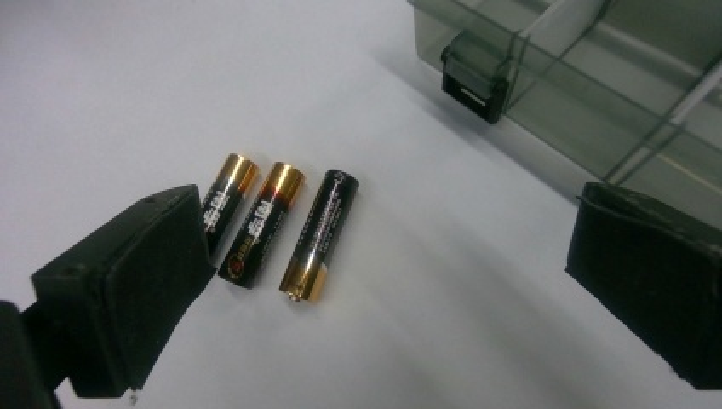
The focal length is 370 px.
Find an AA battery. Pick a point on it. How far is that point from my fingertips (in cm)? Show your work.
Where the fingertips would meet: at (389, 225), depth ~ 11.2 cm
AA battery: at (303, 278), depth ~ 13.0 cm
Forward = object depth - fingertip depth = 13.0 - 11.2 = 1.8 cm
Right of the fingertips ~ -2.9 cm
Down from the fingertips ~ 2.0 cm
Total distance = sqrt(forward**2 + right**2 + down**2) = sqrt(1.8**2 + (-2.9)**2 + 2.0**2) = 4.0 cm
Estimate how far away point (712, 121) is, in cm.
13.7
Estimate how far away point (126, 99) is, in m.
0.190
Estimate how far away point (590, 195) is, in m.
0.082
